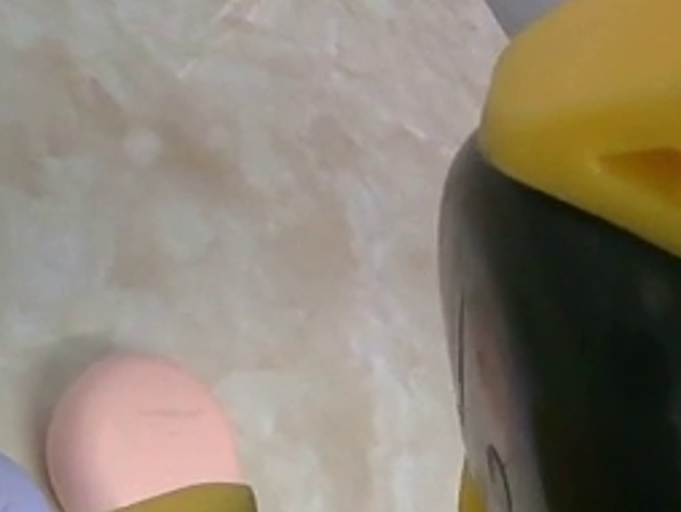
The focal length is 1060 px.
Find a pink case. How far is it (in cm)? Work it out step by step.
Location: (140, 430)
Edge pixels: (43, 451), (220, 407)
Size in the image = sqrt((220 - 43)**2 + (451 - 407)**2) = 182 px
True size ~ 4.4 cm
Depth = focal length * true size / size in the image = 1060 * 4.4 / 182 = 25.6 cm
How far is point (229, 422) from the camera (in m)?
0.276
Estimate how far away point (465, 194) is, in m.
0.082
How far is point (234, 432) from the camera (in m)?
0.275
